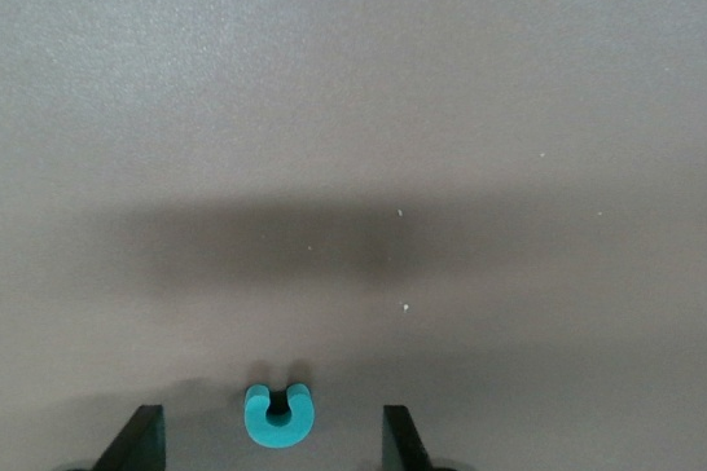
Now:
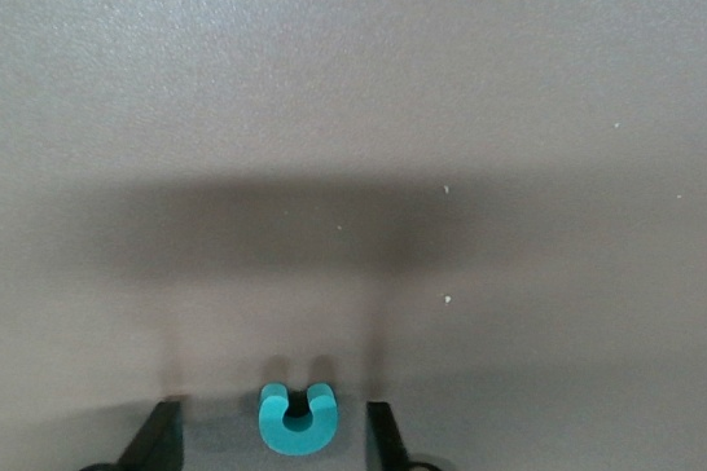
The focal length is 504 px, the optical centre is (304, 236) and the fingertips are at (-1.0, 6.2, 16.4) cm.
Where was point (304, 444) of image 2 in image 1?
[285, 438]
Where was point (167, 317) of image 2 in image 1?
[163, 329]
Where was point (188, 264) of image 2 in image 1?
[180, 283]
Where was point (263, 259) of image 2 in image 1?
[245, 276]
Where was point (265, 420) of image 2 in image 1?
[250, 417]
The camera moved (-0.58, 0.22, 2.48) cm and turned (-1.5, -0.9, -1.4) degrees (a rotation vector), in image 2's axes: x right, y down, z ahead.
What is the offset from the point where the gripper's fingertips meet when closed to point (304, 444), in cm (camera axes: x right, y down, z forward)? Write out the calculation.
Same point in image 1: (285, 438)
Lens distortion: small
With the camera's turn undone = (285, 438) rotated by (1.5, 0.9, 1.4) degrees = (288, 422)
Disparity in y = 422 − 444 = -22 px
Pixels from centre = 422 − 236 = 186 px
Depth = (focal length × move down − pixels from centre × move ahead) / disparity = (504 × 0.22 − 186 × 2.48) / (-22) = (110.88 − 461.28) / (-22) = -350.4 / (-22) = 15.9 cm
Right of the camera = (x − centre x) × depth / focal length = (304 − 304) × 15.9 / 504 = 0.0 cm
Down from the camera = (y − centre y) × depth / focal length = (444 − 236) × 15.9 / 504 = 6.6 cm
From the fingertips = (right, down, depth) − fingertips = (0.0, 6.6, 15.9) − (-1.0, 6.2, 16.4) = (1.0, 0.4, -0.5) cm
If I closed now, would that point be between the fingertips? yes
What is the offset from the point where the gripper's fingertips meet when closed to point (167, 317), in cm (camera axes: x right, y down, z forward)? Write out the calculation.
Same point in image 1: (163, 329)
Lens distortion: small
With the camera's turn undone = (163, 329) rotated by (1.5, 0.9, 1.4) degrees = (170, 312)
Disparity in y = 312 − 317 = -5 px, too small to triangulate
Depth ≈ 15.0 cm
Right of the camera = (x − centre x) × depth / focal length = (167 − 304) × 15.0 / 504 = -4.1 cm
Down from the camera = (y − centre y) × depth / focal length = (317 − 236) × 15.0 / 504 = 2.4 cm
From the fingertips = (right, down, depth) − fingertips = (-4.1, 2.4, 15.0) − (-1.0, 6.2, 16.4) = (-3.1, -3.8, -1.4) cm
If I closed now, would that point be between the fingertips? no
